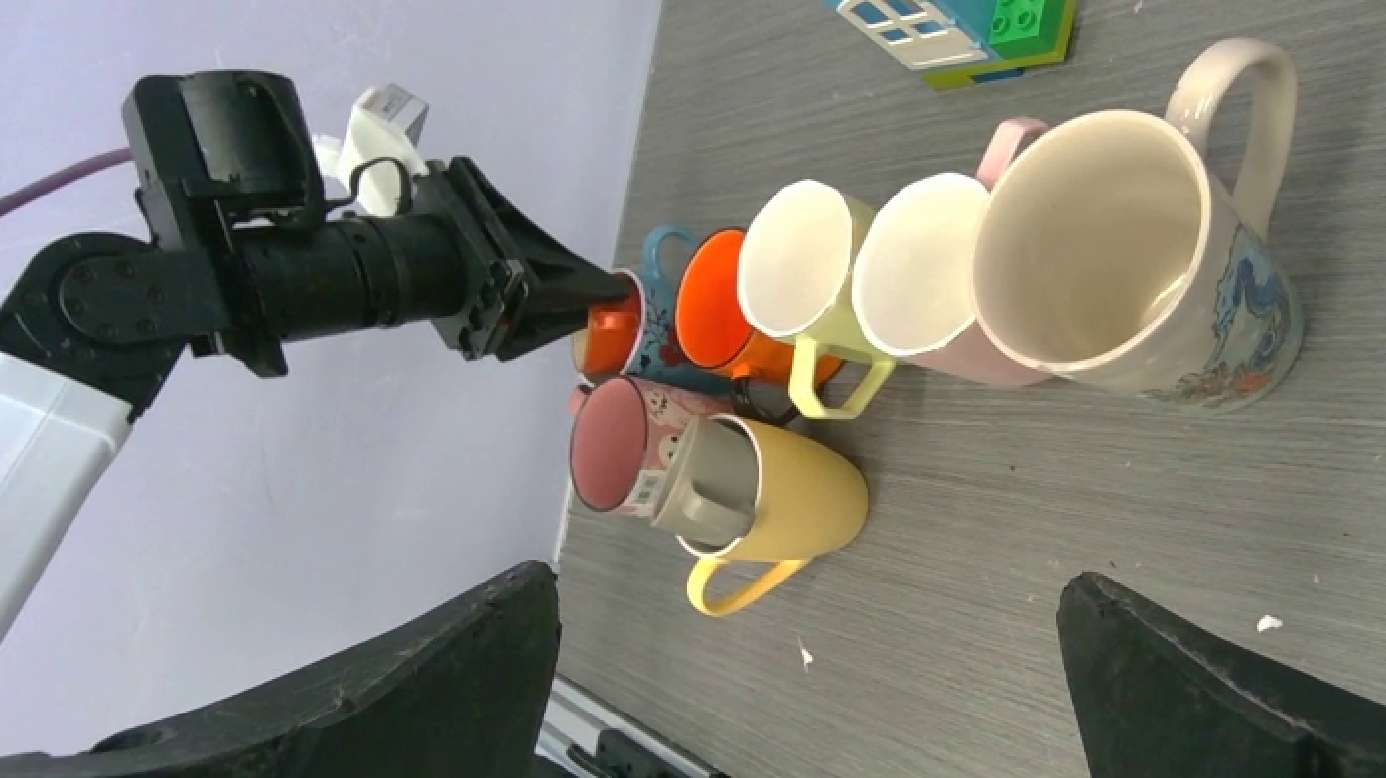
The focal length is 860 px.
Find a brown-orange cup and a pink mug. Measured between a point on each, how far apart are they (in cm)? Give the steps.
Brown-orange cup: pixel (731, 348), depth ≈ 52.2 cm
Pink mug: pixel (638, 415), depth ≈ 51.1 cm
Gap in the image plane ≈ 6.9 cm
Depth gap = 52.2 - 51.1 = 1.1 cm
Distance = √(gap in the image plane² + depth gap²) = √(6.9² + 1.1²) = 7.0 cm
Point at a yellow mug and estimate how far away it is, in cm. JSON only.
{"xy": [813, 491], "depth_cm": 48.5}
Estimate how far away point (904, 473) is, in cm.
51.6
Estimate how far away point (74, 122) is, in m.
0.56
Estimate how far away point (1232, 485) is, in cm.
38.6
